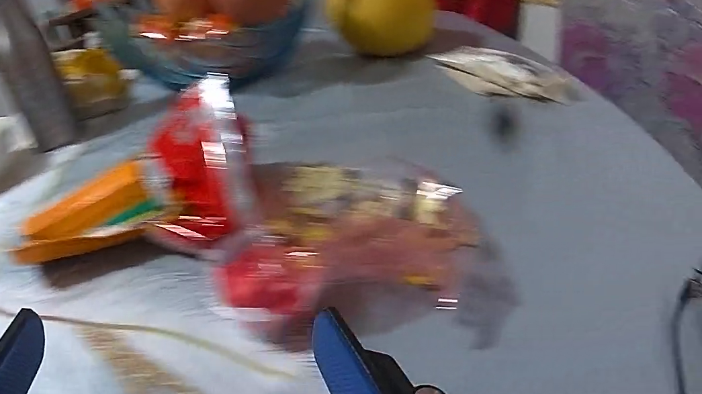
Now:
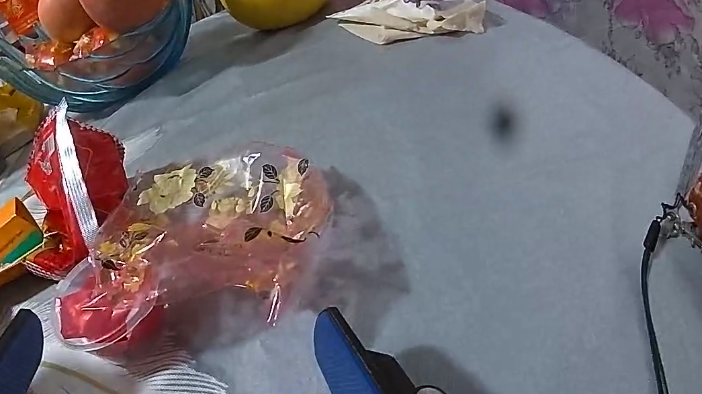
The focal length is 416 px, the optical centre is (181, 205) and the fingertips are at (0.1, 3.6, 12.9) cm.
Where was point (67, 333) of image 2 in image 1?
[236, 300]
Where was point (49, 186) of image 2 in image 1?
[183, 156]
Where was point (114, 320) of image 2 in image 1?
[283, 294]
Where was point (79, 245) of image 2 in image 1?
[233, 218]
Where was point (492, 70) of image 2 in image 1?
[576, 138]
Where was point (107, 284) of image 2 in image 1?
[275, 259]
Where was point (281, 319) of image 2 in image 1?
[426, 315]
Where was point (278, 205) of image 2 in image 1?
[418, 216]
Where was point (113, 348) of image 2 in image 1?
[276, 321]
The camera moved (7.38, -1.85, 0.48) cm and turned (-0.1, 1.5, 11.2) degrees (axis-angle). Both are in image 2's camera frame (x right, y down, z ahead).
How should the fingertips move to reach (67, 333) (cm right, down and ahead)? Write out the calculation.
Same point in image 1: (236, 300)
Lens distortion: small
With the camera's turn undone = (236, 300) rotated by (0.1, -1.5, -11.2) degrees = (242, 288)
Disparity in x = 242 - 67 = 175 px
Pixels from centre = 242 - 181 = 61 px
Depth = (focal length × move right - pixels from centre × move ahead) / disparity = (416 × 7.38 - 61 × 0.48) / 175 = (3070.08 - 29.28) / 175 = 3040.8 / 175 = 17.4 cm
Right of the camera ≈ -5.1 cm
Down from the camera ≈ 5.7 cm
From the fingertips = (right, down, depth) - fingertips = (-5.1, 5.7, 17.4) - (0.1, 3.6, 12.9) = (-5.2, 2.1, 4.5) cm
Between the fingers? no
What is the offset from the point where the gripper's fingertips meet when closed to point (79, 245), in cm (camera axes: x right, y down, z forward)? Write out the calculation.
Same point in image 1: (233, 218)
Lens distortion: small
With the camera's turn undone = (233, 218) rotated by (0.1, -1.5, -11.2) degrees = (223, 208)
Disparity in x = 223 - 79 = 144 px
Pixels from centre = 223 - 181 = 42 px
Depth = (focal length × move right - pixels from centre × move ahead) / disparity = (416 × 7.38 - 42 × 0.48) / 144 = (3070.08 - 20.16) / 144 = 3049.92 / 144 = 21.2 cm
Right of the camera = (x - centre x) × depth / focal length = (79 - 181) × 21.2 / 416 = -5.2 cm
Down from the camera = (y - centre y) × depth / focal length = (245 - 205) × 21.2 / 416 = 2.0 cm
From the fingertips = (right, down, depth) - fingertips = (-5.2, 2.0, 21.2) - (0.1, 3.6, 12.9) = (-5.3, -1.6, 8.3) cm
Between the fingers? no
